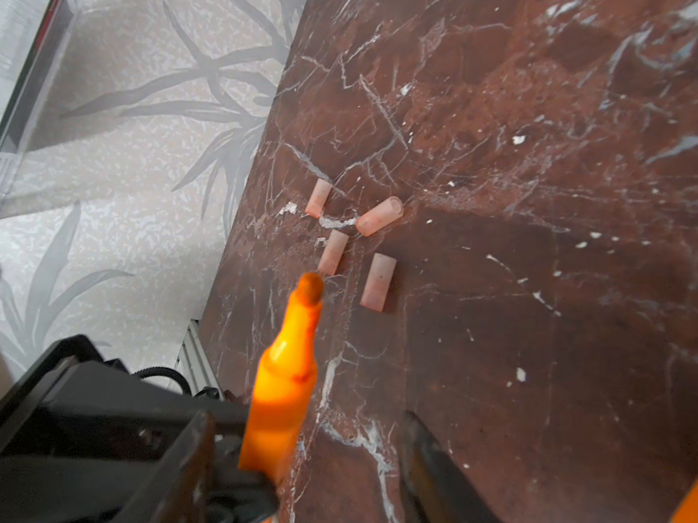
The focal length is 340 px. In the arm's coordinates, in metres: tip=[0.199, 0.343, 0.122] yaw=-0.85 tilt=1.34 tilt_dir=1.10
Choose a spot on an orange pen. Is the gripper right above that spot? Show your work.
Orange pen: at (298, 365)
Going straight down, the gripper lands at: (521, 452)
Gap right in the image ≈ 0.015 m (measured in the arm's xy plane; from this camera angle, the point appears left of the landing spot)
Gap up in the image ≈ 0.009 m
Image right, in the arm's axes = (cos(yaw), sin(yaw)) = (cos(-0.85), sin(-0.85)) = (0.660, -0.751)
Image up, in the arm's axes = (-sin(yaw), cos(yaw)) = (0.751, 0.660)
Move = gap right × image right + gap up × image up = 0.015 × (0.660, -0.751) + 0.009 × (0.751, 0.660) = (0.017, -0.005) m
Goal = tip + move = (0.199, 0.343) + (0.017, -0.005) = (0.216, 0.338) m
Distance to move = √(0.017² + (-0.005)²) = 0.018 m
Lined up (within 0.02 m)? 0.018 < 0.02, so yes
